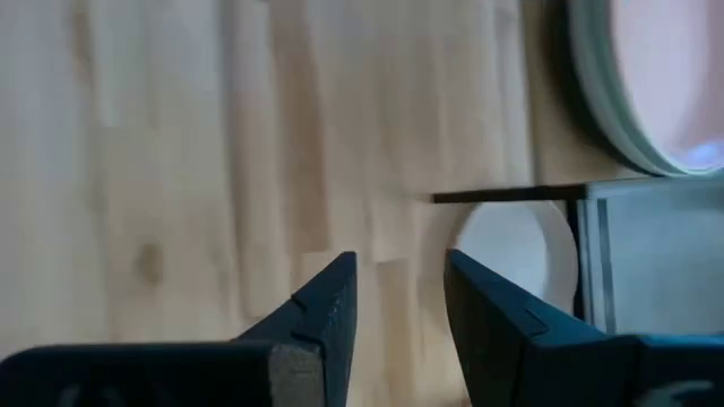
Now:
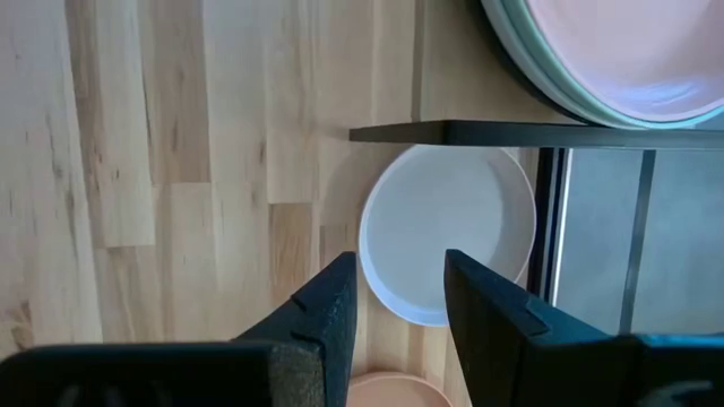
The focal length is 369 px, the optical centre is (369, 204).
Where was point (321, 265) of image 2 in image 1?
[420, 311]
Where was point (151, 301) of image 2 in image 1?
hidden
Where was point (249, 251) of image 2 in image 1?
[364, 307]
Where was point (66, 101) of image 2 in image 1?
[222, 194]
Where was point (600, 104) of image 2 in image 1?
[671, 163]
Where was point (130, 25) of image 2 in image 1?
[270, 130]
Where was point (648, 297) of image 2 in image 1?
[631, 321]
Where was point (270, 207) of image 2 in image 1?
[378, 265]
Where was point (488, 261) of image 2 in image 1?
[542, 292]
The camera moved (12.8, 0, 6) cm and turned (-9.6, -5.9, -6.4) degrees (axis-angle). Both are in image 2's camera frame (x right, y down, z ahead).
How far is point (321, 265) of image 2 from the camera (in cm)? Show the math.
Match in image 1: (420, 311)
Lens distortion: small
Without the rotation = (420, 311) rotated by (9.6, 5.9, 6.4) degrees = (448, 255)
Shift in x = 448 - 321 = 127 px
Pixels from centre = 448 - 369 = 79 px
Depth = (focal length * move right - pixels from centre * move ahead) / shift = (369 * 12.8 - 79 * 6) / 127 = (4723.2 - 474) / 127 = 4249.2 / 127 = 33.5 cm
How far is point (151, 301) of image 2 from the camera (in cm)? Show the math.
Match in image 1: hidden, so can't triangulate
Depth by eye ≈ 29.9 cm
